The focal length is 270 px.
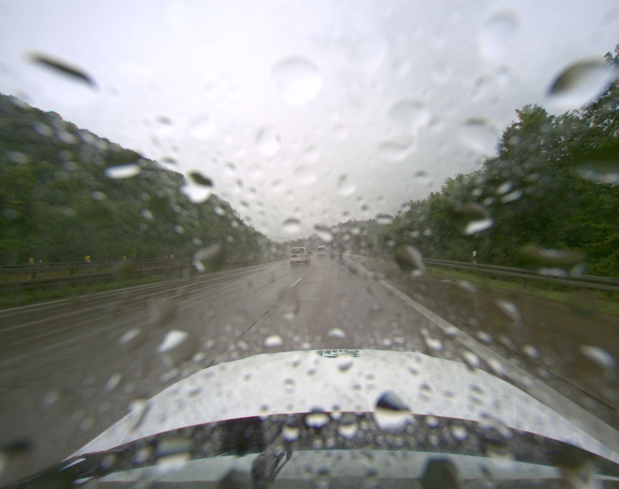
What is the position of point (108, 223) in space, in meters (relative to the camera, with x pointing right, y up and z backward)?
(-32.07, 3.25, -47.10)

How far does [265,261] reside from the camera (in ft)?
134

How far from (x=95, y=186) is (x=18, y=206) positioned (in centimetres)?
4295

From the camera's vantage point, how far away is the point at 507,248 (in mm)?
15576

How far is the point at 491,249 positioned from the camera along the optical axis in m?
18.0

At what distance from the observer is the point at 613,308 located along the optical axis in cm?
540

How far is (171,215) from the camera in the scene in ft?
216

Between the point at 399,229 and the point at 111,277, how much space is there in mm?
42189

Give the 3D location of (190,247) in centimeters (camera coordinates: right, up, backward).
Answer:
(-2885, -70, -6992)

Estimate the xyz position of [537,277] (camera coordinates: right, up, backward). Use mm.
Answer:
(7304, -1040, -7964)

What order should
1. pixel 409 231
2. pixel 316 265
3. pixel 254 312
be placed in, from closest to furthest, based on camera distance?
pixel 254 312 < pixel 316 265 < pixel 409 231

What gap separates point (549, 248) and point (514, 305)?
1032cm

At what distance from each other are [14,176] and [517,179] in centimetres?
5185

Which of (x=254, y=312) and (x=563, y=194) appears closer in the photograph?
(x=254, y=312)

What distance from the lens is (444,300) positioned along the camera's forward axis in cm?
757

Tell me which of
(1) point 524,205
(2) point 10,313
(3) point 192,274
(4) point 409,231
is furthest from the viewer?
(4) point 409,231

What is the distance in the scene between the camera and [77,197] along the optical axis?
149ft

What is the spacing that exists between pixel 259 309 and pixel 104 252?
46430 mm

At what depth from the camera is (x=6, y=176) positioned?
35314mm

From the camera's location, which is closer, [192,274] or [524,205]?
[524,205]

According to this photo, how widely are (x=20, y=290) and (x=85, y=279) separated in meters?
2.32

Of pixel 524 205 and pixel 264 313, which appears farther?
pixel 524 205

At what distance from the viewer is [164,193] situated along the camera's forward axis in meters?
64.1
